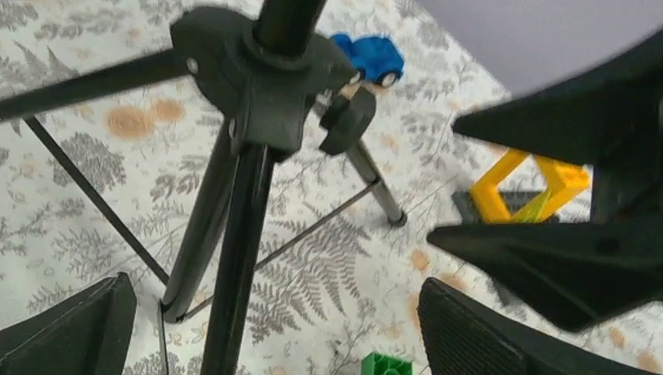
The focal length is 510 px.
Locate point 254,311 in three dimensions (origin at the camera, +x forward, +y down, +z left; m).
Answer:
(0.378, 0.095, 0.059)

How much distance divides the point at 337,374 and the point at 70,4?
43.9 centimetres

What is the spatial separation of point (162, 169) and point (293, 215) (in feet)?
0.40

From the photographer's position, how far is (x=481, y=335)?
0.10 m

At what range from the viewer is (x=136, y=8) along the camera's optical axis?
1.744 ft

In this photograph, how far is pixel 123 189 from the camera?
1.297 ft

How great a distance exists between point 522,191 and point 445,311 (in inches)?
19.60

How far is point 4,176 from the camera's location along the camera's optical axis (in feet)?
1.18

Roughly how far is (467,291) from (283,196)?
0.19m

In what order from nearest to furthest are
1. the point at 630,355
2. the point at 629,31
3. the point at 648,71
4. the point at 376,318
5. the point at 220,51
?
the point at 220,51 < the point at 648,71 < the point at 376,318 < the point at 630,355 < the point at 629,31

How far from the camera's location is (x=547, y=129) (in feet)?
0.89

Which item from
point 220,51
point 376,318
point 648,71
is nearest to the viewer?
point 220,51

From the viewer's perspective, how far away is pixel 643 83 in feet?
0.78

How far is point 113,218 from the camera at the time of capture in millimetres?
354

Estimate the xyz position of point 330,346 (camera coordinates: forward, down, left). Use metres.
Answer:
(0.387, 0.123, 0.001)

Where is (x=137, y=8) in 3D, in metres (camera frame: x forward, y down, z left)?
(0.533, -0.190, 0.208)

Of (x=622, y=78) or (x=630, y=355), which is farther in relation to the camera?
(x=630, y=355)

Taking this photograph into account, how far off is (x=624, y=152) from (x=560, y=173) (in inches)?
8.21

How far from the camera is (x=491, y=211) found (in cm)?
53.3

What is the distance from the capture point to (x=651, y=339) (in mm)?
540

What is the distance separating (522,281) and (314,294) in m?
0.20

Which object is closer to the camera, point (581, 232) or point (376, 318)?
point (581, 232)

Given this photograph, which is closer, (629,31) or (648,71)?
(648,71)
